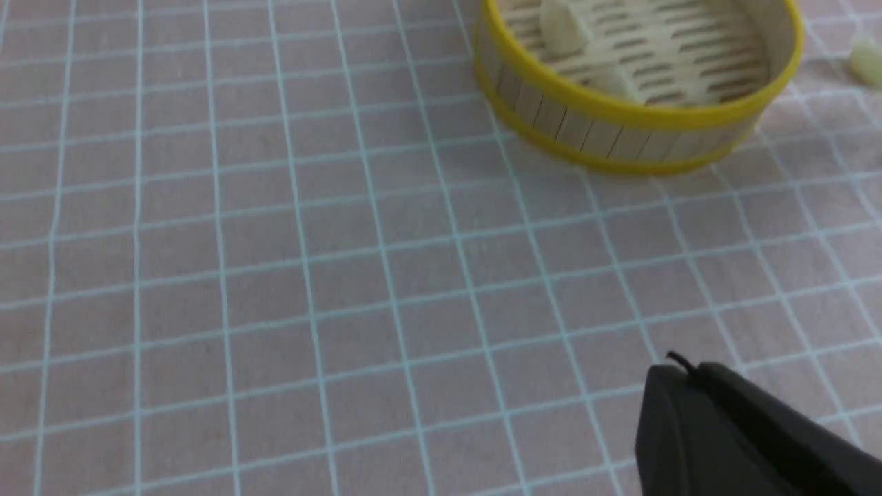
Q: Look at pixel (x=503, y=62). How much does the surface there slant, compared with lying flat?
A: 89 degrees
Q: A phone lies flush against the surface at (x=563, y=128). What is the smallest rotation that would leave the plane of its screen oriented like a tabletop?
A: 87 degrees
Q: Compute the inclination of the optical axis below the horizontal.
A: 61 degrees
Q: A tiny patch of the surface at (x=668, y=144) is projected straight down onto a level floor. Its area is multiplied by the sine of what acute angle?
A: 2 degrees
